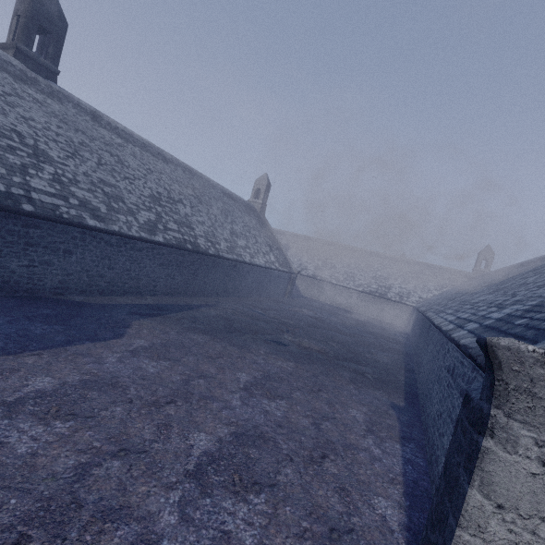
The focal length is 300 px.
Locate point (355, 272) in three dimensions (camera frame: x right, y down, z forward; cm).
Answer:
(1156, 7, 4114)

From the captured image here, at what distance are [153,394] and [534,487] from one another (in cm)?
623

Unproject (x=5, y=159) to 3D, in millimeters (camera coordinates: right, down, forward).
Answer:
(-8998, -3809, 10043)

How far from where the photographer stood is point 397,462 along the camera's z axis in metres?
6.36

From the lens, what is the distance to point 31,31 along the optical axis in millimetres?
13690

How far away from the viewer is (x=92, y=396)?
227 inches

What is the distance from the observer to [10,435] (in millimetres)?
4331

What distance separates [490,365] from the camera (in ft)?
10.2

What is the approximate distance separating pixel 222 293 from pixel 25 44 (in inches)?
634

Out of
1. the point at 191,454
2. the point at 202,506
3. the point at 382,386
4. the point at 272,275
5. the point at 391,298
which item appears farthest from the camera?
the point at 391,298

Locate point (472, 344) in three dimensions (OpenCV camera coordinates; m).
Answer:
(3.71, 1.33, 5.44)

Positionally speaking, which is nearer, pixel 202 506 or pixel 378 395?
pixel 202 506

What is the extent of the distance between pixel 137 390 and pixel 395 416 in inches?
284

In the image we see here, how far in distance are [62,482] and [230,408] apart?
338 centimetres

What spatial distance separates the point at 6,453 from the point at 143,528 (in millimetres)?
2209

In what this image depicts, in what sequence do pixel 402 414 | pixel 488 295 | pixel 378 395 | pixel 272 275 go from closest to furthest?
pixel 402 414 < pixel 378 395 < pixel 488 295 < pixel 272 275

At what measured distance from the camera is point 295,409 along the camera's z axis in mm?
7471

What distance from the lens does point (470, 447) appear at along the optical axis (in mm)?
3189

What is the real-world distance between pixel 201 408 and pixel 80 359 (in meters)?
3.21

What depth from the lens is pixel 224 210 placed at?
25261mm

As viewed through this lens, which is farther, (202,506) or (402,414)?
(402,414)

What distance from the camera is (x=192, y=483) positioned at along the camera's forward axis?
14.3 feet

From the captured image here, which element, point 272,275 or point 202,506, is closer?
point 202,506
